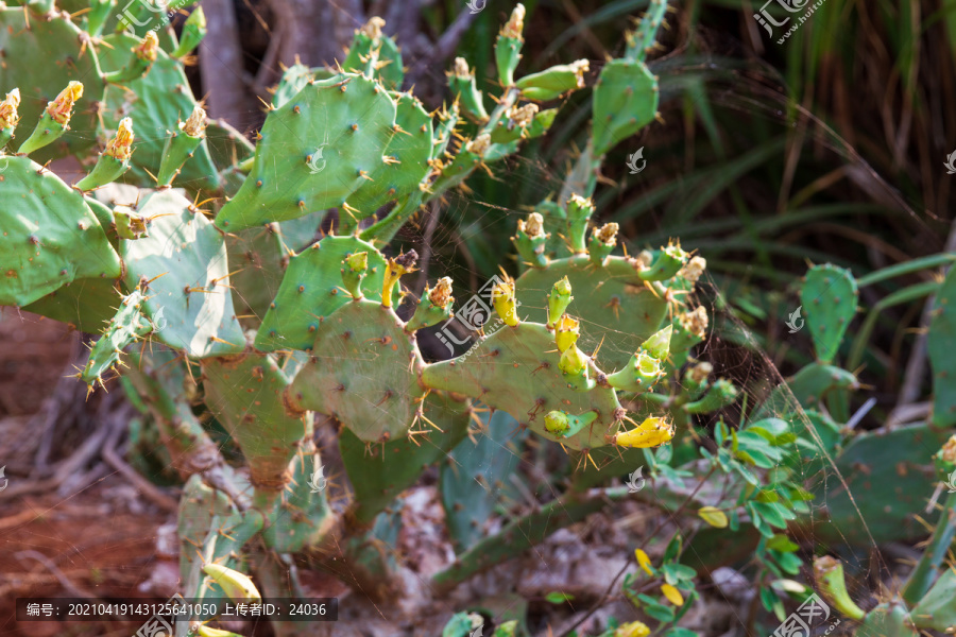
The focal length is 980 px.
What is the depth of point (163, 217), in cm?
86.0
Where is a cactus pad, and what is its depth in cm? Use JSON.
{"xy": [313, 152], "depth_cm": 87.7}
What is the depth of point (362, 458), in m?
1.06
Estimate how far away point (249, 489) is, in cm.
103.4
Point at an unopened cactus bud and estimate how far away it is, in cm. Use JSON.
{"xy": [182, 145], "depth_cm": 84.3}
